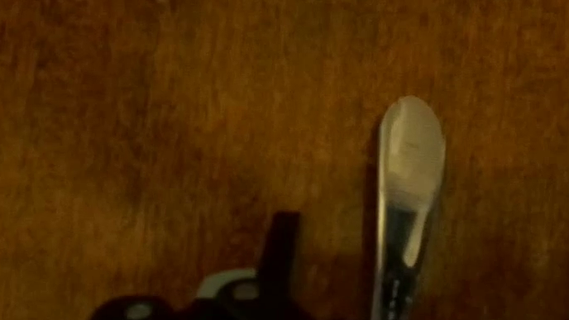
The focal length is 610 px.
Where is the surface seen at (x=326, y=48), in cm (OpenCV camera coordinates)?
(1.3, -3.5, 18.9)

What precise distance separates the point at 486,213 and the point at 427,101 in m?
0.04

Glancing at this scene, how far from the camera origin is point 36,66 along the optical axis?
179mm

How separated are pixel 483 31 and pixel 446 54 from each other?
16 mm

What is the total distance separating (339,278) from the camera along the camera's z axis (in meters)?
0.18

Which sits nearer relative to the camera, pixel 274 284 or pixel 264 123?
pixel 274 284

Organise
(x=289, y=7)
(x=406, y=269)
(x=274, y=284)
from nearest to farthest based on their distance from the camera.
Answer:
(x=274, y=284) < (x=406, y=269) < (x=289, y=7)

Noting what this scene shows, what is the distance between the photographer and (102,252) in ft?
0.56

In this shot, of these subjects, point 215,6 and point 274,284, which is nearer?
point 274,284

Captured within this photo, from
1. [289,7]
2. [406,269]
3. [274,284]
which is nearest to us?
[274,284]

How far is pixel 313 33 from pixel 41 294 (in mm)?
107

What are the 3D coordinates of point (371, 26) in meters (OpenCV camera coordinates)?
(0.028, -0.042, 0.192)

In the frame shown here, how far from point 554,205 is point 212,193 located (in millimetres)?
108

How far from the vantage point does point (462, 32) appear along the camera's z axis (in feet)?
0.64

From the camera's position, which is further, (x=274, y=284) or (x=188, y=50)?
(x=188, y=50)

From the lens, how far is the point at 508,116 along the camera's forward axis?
19.1 cm

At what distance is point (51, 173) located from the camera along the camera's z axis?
0.17 metres

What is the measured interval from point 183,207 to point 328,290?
0.05 m

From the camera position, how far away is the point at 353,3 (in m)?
0.19

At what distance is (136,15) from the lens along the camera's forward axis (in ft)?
0.61

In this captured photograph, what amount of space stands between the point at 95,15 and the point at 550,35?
145 mm

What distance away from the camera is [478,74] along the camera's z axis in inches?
7.60

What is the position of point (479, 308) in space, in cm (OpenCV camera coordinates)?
(5.9, 4.5, 17.8)
